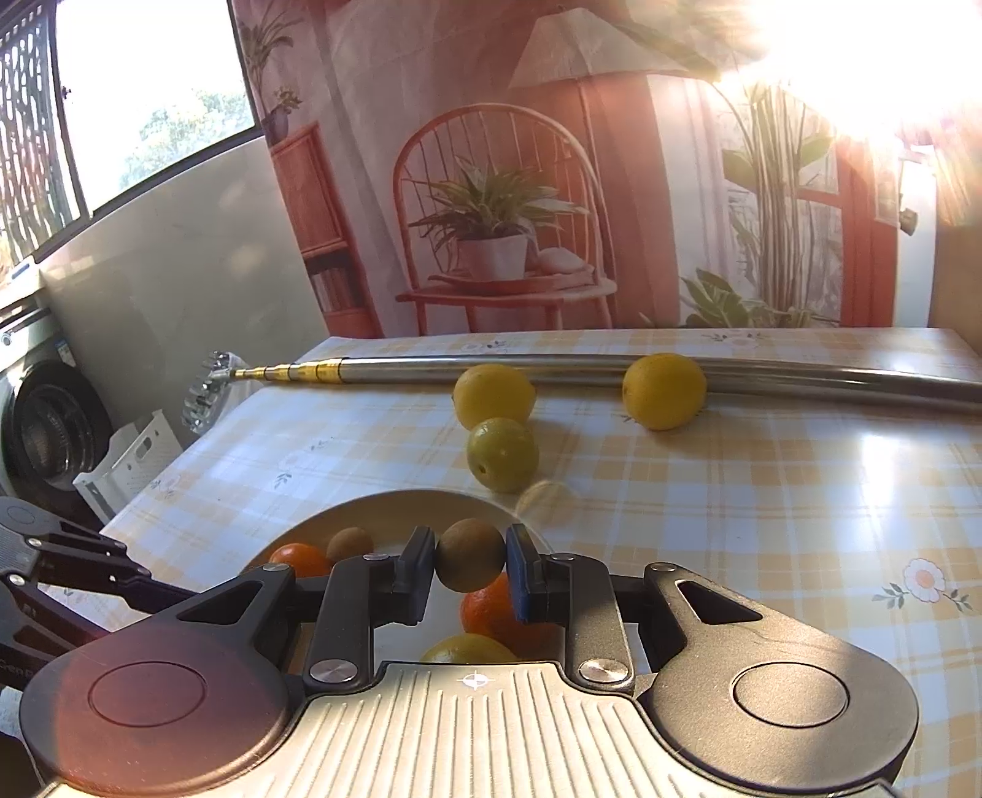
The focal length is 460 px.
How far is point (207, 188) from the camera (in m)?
1.03
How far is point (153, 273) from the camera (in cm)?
108.9
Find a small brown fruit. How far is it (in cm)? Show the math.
Pixel: (470, 554)
Edges: (470, 519), (470, 592)
Size in the image = 592 - 519 = 73 px
Real size ≈ 2.2 cm
Depth = focal length * real size / size in the image = 460 * 2.2 / 73 = 13.9 cm
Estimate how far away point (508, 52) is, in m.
0.55
